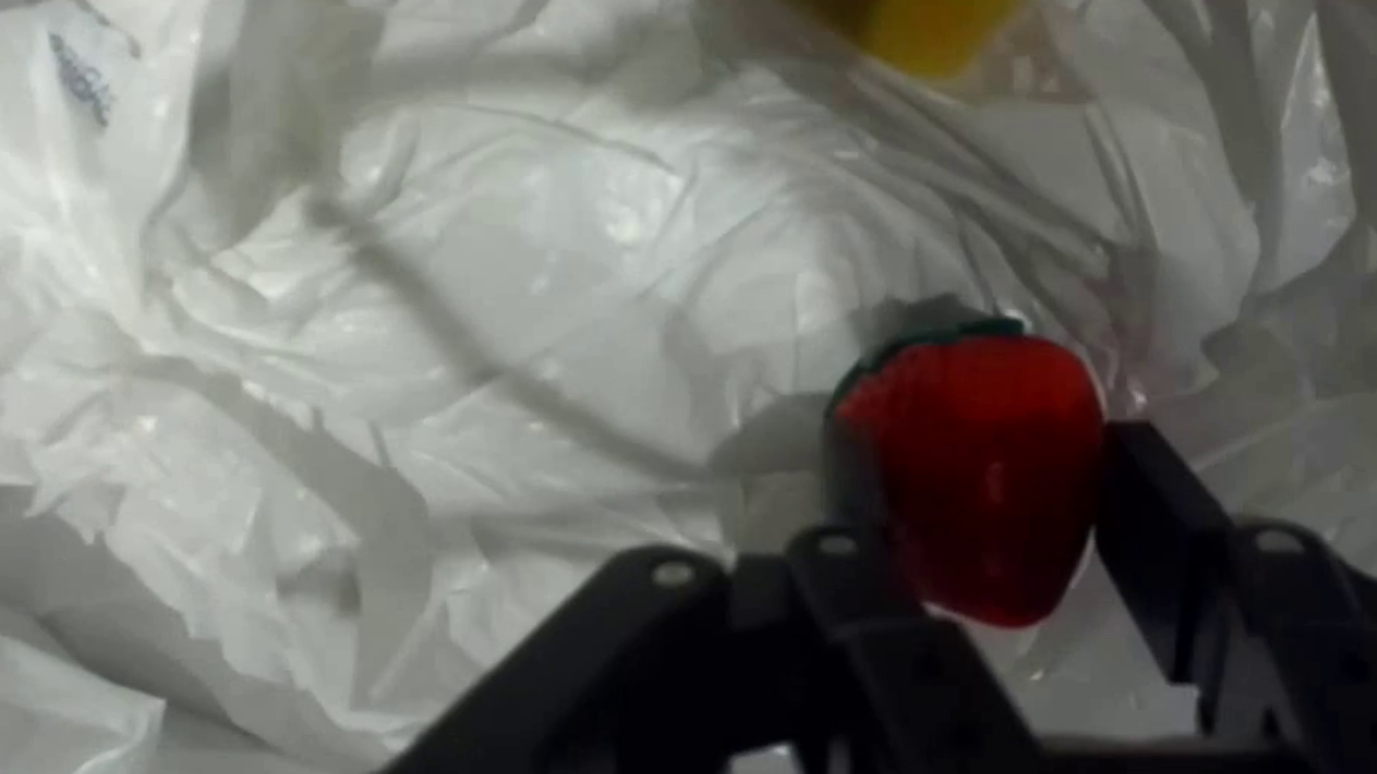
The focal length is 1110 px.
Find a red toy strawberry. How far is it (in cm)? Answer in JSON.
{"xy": [992, 393], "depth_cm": 15.2}
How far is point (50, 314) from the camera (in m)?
0.181
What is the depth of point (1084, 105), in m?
0.164
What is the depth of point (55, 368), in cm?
18.3
